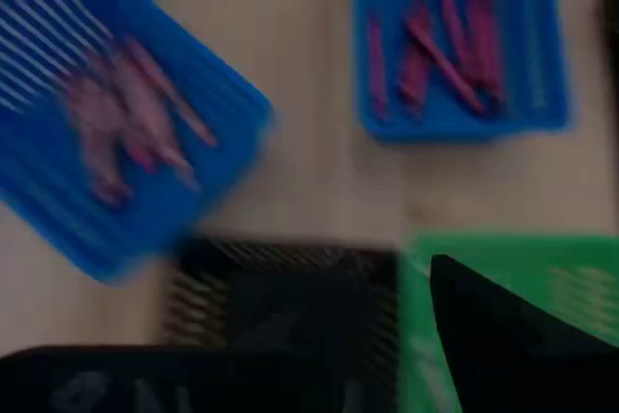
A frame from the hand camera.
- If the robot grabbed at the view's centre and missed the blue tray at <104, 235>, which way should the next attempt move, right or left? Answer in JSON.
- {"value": "left"}
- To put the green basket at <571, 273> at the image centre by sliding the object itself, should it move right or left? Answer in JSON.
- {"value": "left"}
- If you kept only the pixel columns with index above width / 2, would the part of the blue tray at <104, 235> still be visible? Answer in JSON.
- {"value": "no"}
